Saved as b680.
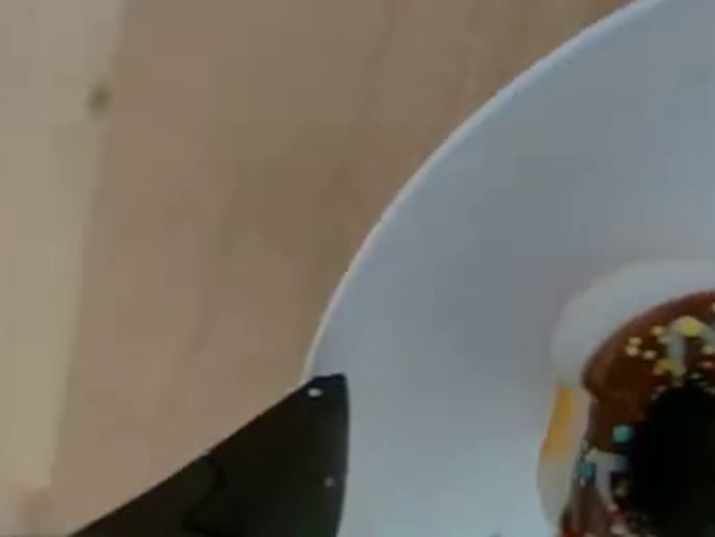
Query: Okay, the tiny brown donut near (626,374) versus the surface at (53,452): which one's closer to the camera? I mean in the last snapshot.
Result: The tiny brown donut near (626,374)
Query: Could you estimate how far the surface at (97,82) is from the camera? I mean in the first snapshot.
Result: 12.3 centimeters
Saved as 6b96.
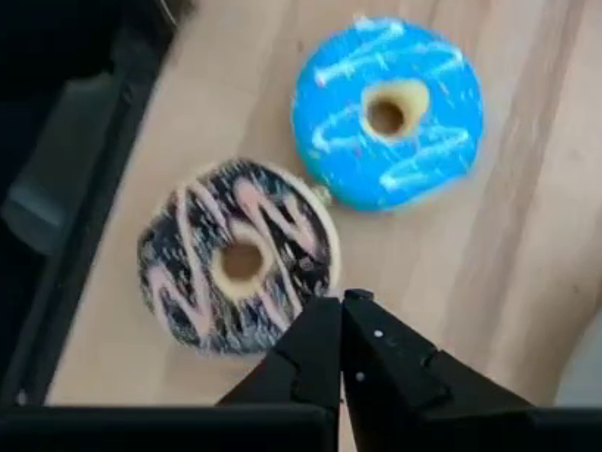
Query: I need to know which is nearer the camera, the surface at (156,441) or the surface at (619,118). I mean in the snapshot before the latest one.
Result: The surface at (619,118)
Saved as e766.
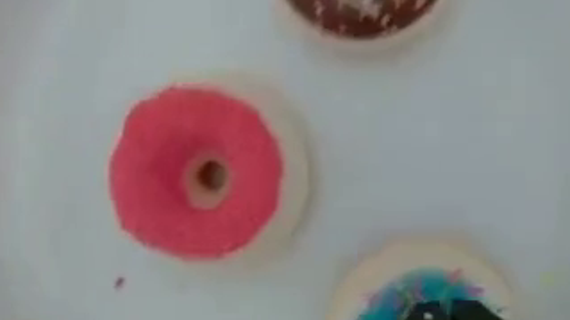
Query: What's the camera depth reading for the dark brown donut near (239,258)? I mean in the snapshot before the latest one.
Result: 18.9 centimeters
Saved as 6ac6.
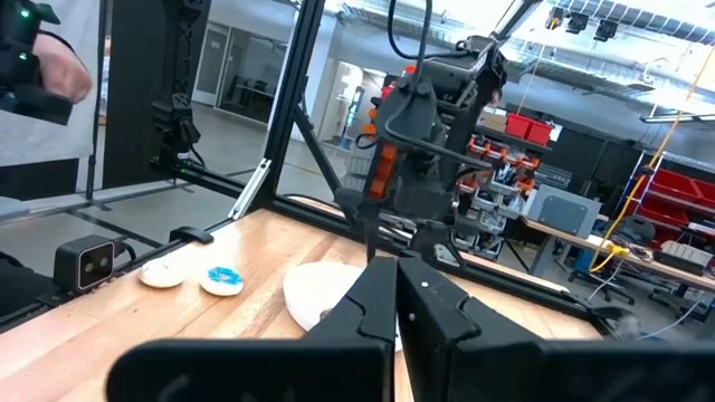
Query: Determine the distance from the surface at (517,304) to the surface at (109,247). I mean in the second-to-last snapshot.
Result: 11.0 centimeters
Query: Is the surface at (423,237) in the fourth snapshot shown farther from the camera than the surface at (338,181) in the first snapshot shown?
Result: Yes
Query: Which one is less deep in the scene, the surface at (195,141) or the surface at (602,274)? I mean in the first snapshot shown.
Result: The surface at (602,274)
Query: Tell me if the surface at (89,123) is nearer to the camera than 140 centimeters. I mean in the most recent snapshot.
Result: No
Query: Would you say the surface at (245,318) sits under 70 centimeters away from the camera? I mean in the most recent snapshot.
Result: Yes
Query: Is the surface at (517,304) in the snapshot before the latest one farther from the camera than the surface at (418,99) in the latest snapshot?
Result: No
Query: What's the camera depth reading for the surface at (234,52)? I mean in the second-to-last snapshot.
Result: 16.0 centimeters
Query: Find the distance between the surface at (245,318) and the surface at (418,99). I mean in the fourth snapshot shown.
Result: 30.6 centimeters
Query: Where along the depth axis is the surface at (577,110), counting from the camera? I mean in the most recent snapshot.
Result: 417.4 centimeters
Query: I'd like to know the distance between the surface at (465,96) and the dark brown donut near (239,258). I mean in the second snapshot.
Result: 11.4 centimeters
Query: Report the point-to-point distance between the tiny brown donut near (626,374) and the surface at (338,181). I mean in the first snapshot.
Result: 5.9 centimeters
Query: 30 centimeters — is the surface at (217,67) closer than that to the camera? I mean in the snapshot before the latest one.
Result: Yes
